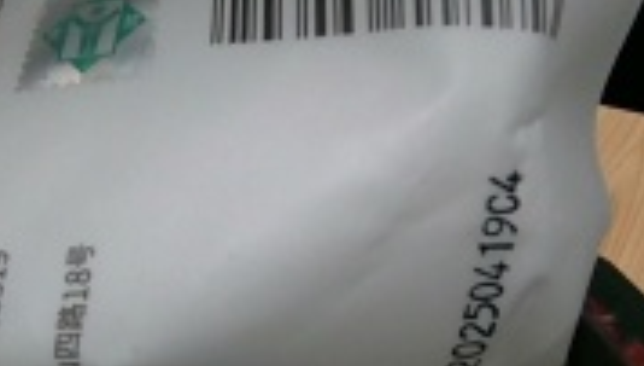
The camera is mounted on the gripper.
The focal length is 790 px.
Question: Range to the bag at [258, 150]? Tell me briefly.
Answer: Roughly 73 mm.

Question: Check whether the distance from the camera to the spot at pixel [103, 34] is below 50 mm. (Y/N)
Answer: N.

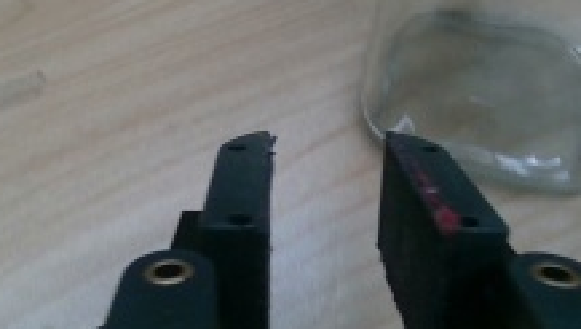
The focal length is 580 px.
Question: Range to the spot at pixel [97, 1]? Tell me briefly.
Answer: Roughly 192 mm.

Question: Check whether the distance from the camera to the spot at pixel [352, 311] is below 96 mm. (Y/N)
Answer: N.

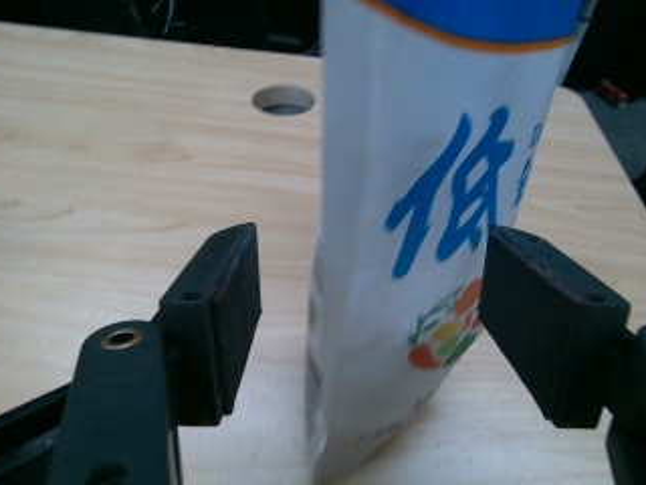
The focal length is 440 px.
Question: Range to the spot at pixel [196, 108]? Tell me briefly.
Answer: Roughly 329 mm.

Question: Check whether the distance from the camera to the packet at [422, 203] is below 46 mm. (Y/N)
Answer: N.

